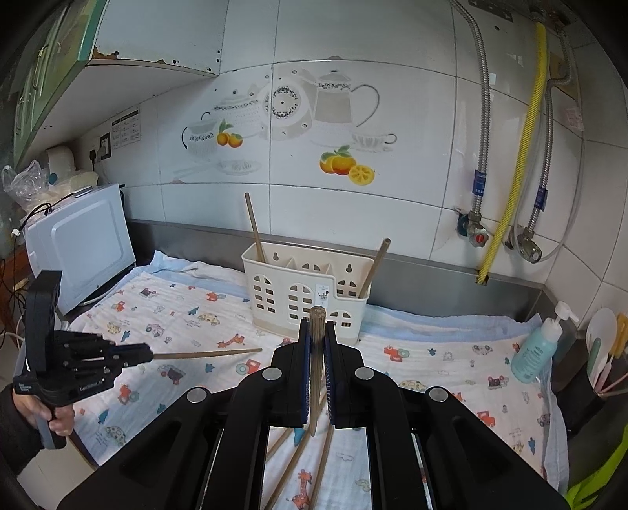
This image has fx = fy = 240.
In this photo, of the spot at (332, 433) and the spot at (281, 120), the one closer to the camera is the spot at (332, 433).
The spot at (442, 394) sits 0.057 meters from the camera.
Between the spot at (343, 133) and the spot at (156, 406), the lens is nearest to the spot at (156, 406).
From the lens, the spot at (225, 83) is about 0.364 meters away.
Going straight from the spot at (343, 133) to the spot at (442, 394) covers 0.417 meters.
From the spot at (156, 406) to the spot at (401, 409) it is 0.363 meters.
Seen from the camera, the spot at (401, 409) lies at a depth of 0.055 meters.
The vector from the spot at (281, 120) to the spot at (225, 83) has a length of 0.160 meters.
